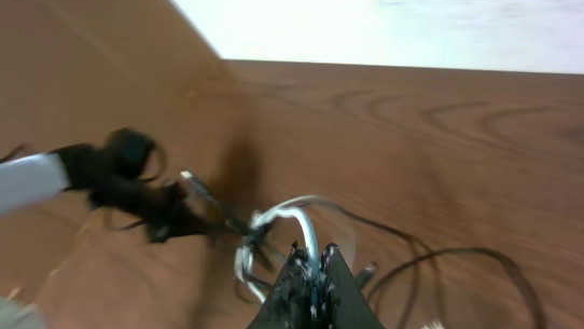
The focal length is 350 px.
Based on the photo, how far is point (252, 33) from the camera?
0.866 metres

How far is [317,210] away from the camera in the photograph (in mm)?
584

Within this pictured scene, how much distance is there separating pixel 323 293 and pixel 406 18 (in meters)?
0.583

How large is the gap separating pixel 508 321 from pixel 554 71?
0.363 meters

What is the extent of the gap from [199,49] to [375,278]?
858 millimetres

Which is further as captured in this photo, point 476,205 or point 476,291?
point 476,205

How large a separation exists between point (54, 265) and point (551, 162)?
1078 millimetres

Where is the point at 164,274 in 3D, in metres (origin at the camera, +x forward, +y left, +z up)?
(0.695, 0.246, -0.212)

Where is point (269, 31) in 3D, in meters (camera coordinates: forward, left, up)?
(0.817, 0.051, 0.314)

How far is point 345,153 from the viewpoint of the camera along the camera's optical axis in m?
0.620

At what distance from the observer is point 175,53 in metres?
1.006

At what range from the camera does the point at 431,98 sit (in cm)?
58.4

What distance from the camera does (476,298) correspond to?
397 millimetres

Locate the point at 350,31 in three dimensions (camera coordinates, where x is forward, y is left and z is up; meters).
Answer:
(0.662, -0.114, 0.257)

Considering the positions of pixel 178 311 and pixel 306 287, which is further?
pixel 178 311

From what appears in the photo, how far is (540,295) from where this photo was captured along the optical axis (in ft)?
1.203

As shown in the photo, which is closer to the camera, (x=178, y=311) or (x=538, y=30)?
(x=538, y=30)

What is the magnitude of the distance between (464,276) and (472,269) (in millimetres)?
13

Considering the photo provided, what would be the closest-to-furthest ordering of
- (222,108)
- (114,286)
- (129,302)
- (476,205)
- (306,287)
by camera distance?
(306,287) < (476,205) < (129,302) < (114,286) < (222,108)

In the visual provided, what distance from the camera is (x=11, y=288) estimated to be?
0.861 m

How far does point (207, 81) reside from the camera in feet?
3.484

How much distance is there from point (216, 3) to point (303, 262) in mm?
882

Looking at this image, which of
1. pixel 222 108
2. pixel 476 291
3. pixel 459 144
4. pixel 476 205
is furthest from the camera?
pixel 222 108
